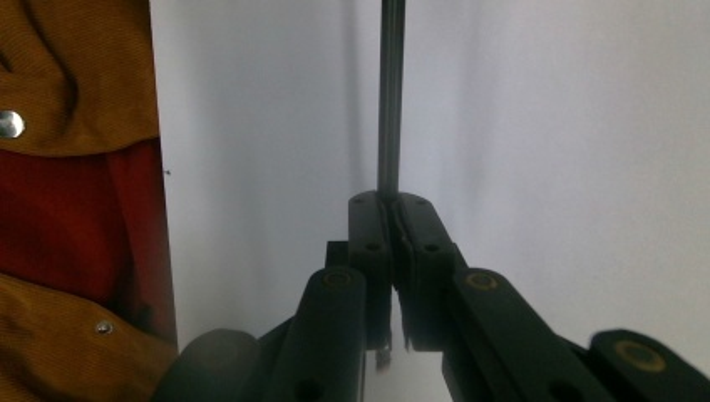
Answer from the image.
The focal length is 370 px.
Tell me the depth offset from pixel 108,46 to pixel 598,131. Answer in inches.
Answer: -2.4 inches
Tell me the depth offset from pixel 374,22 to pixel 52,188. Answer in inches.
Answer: 2.1 inches
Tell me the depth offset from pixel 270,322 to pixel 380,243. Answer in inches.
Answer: -3.2 inches
